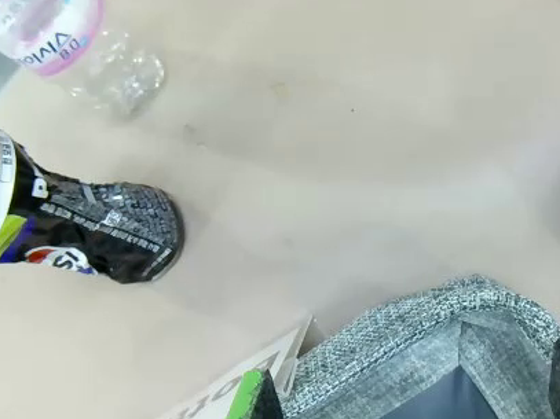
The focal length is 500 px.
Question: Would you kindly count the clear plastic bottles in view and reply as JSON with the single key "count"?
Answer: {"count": 1}

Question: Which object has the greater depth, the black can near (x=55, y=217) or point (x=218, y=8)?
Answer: I think point (x=218, y=8).

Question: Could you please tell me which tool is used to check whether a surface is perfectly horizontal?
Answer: A spirit level

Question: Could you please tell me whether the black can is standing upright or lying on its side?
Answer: Lying on its side

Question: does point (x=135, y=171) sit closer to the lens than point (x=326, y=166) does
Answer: No.

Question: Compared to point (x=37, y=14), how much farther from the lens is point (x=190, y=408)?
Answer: About 40mm further away.

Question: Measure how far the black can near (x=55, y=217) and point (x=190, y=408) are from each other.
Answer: About 119mm.

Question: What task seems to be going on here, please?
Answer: The gripper seems to be handling items on a table, perhaps to put them into the grey fabric container.

